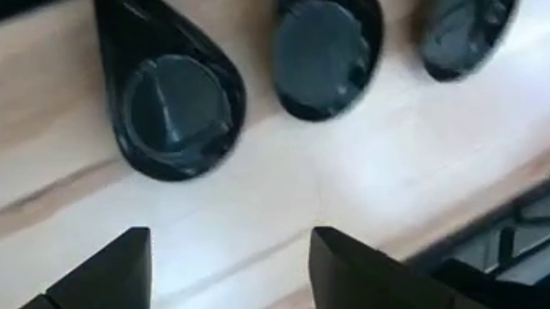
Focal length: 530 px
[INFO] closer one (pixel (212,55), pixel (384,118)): pixel (212,55)
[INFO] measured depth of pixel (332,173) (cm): 24.8
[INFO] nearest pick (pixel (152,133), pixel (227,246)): pixel (152,133)
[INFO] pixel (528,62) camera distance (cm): 27.8
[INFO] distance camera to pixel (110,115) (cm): 17.1
